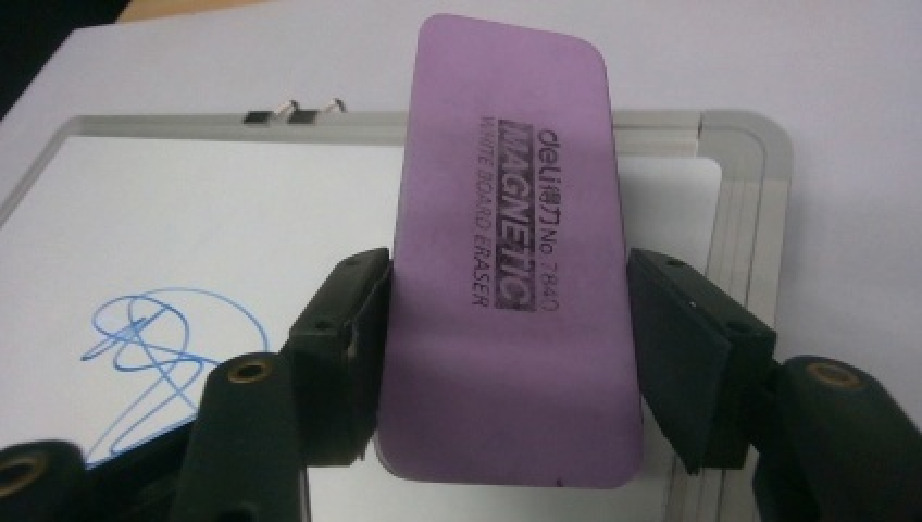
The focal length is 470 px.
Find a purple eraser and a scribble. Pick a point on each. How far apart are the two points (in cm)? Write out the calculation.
Purple eraser: at (509, 407), depth: about 8.5 cm
Scribble: at (151, 346), depth: about 20.8 cm
Offset across the image: about 14.6 cm
Depth offset = 20.8 - 8.5 = 12.3 cm
Straight-line distance = sqrt(offset across the image^2 + depth offset^2) = sqrt(14.6^2 + 12.3^2) = 19.1 cm
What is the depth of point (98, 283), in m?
0.244
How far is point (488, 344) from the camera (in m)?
0.088
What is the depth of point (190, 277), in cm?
21.7
